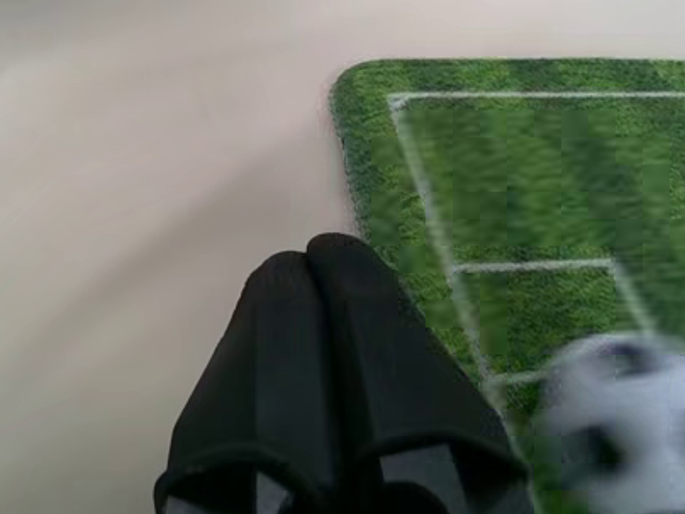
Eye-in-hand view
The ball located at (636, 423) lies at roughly 10 cm from the camera.
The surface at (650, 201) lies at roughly 13 cm from the camera.
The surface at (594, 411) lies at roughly 10 cm from the camera.
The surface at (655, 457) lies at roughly 9 cm from the camera.
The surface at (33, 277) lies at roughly 11 cm from the camera.
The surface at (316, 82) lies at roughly 14 cm from the camera.
